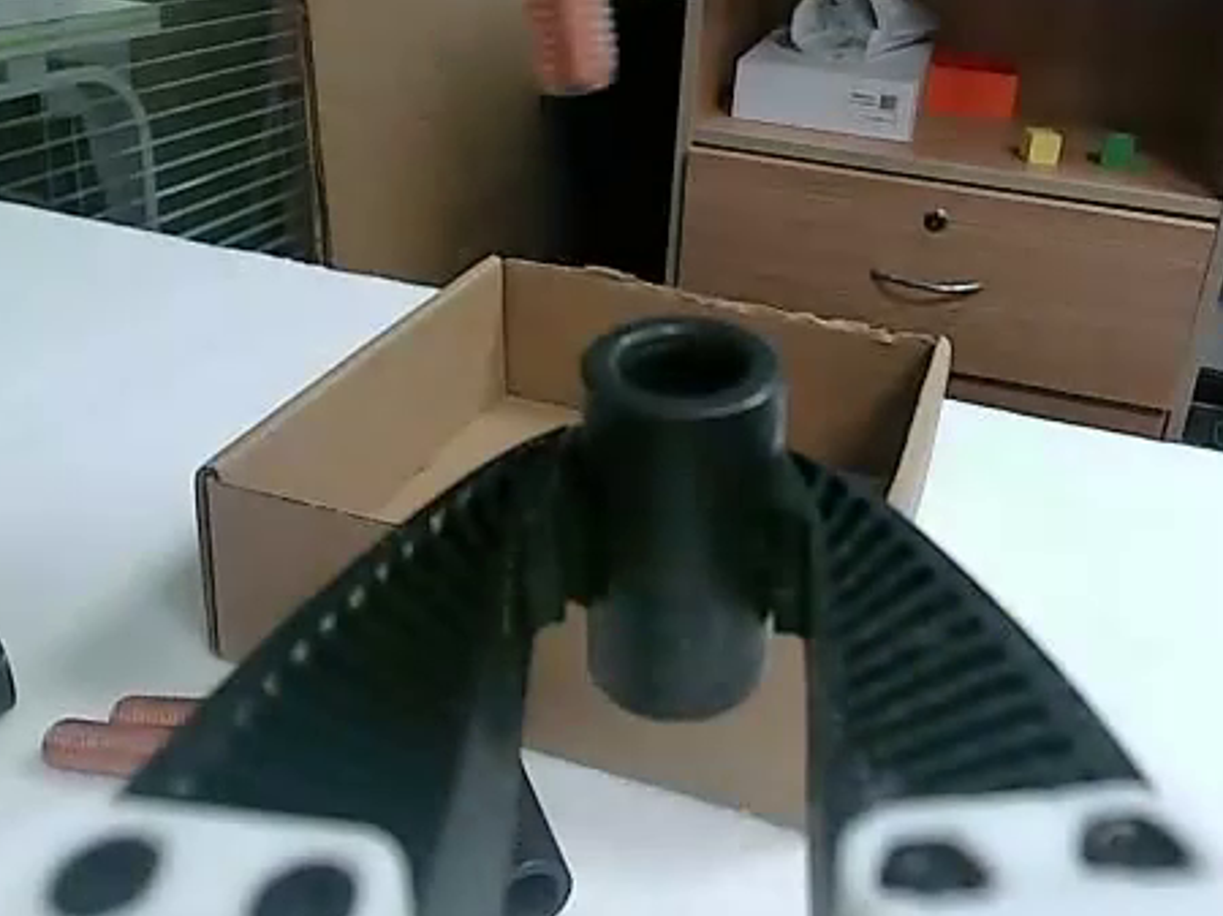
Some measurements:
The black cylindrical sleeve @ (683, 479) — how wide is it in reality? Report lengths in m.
0.018 meters

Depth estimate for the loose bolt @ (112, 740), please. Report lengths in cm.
25.8 centimeters

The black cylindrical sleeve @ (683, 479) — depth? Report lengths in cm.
11.8 centimeters

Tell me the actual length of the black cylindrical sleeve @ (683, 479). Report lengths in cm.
4.3 centimeters

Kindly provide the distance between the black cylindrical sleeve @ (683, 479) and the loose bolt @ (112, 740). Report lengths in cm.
20.1 centimeters

